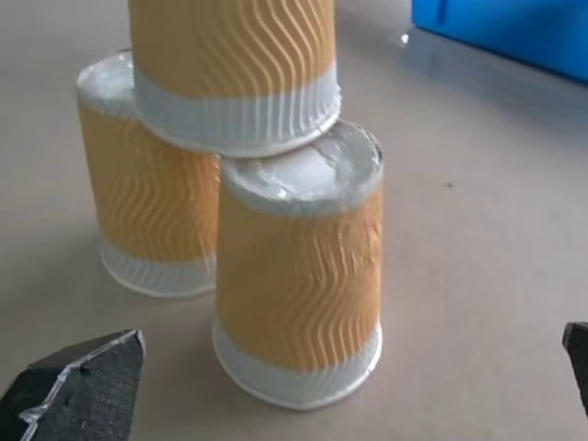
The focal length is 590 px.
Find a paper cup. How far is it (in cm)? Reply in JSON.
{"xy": [230, 2], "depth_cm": 15.7}
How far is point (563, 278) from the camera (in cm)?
26.9
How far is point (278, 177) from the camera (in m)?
0.18
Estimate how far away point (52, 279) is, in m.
0.27
